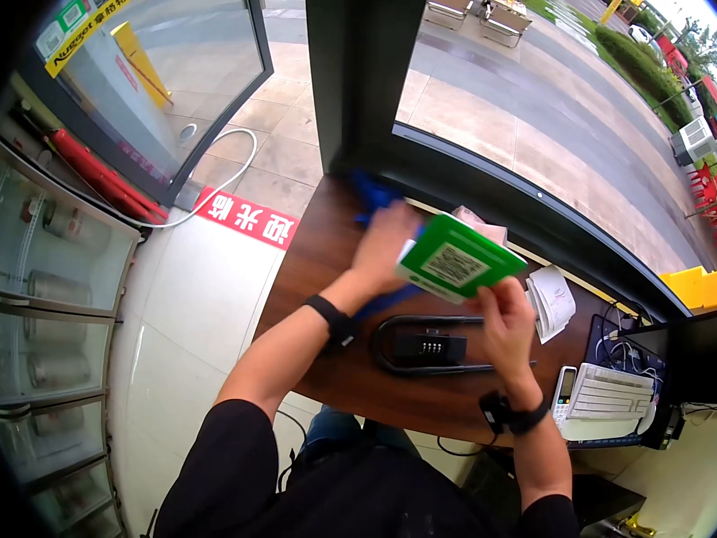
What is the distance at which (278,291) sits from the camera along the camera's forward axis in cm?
45.2

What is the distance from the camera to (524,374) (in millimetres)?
283

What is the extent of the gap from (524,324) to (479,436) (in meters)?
0.266

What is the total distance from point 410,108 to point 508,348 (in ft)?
6.165

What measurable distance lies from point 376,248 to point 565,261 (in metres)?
0.405

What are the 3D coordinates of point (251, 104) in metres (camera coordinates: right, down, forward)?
(-0.804, -1.185, 1.635)

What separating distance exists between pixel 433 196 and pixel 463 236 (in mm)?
236

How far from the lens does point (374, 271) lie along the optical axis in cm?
41.2

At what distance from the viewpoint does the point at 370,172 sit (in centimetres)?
47.5

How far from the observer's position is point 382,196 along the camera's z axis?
0.478 metres

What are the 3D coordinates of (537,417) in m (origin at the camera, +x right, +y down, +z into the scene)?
(0.229, 0.196, 0.265)

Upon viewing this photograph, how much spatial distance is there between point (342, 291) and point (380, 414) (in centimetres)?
22.1

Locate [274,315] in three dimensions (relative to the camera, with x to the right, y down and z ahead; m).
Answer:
(-0.144, 0.079, 0.450)

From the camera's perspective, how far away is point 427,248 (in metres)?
0.309

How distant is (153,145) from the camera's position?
1.318m

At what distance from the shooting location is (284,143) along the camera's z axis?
1.670m

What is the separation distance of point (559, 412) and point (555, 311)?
0.227 meters

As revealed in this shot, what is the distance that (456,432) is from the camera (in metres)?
0.403
